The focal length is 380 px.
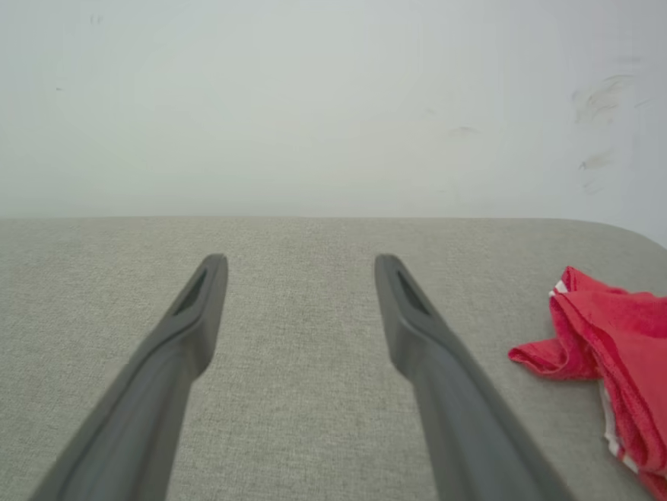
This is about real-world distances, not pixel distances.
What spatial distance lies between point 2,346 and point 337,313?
0.283m

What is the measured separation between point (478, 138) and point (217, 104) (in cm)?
41.4

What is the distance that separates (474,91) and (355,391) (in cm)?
48.6

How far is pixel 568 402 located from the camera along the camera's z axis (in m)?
0.252

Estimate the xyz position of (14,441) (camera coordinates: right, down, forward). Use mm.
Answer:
(-204, 124, 215)

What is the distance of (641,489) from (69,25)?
2.666 feet

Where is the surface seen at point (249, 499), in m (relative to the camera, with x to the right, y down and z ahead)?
(-0.045, 0.135, 0.198)

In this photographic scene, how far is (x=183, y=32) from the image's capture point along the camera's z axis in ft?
1.719

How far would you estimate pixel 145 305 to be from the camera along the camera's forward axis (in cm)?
32.3

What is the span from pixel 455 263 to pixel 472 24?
0.352 m

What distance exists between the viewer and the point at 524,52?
1.740 ft

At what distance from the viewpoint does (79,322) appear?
11.97 inches

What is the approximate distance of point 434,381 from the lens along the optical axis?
0.075 metres

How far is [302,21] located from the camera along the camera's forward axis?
0.516m

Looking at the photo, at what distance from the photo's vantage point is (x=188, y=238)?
43.6 centimetres

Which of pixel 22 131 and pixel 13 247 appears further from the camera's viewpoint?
pixel 22 131

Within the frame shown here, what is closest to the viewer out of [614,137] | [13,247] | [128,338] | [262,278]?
[128,338]

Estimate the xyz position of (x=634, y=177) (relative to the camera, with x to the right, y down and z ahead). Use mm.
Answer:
(473, -115, 612)

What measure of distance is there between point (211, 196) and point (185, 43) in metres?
0.249

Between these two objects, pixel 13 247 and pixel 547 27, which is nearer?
pixel 13 247

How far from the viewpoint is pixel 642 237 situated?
0.464 meters

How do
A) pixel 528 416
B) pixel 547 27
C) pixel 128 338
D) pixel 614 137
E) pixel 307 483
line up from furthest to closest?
pixel 614 137, pixel 547 27, pixel 128 338, pixel 528 416, pixel 307 483
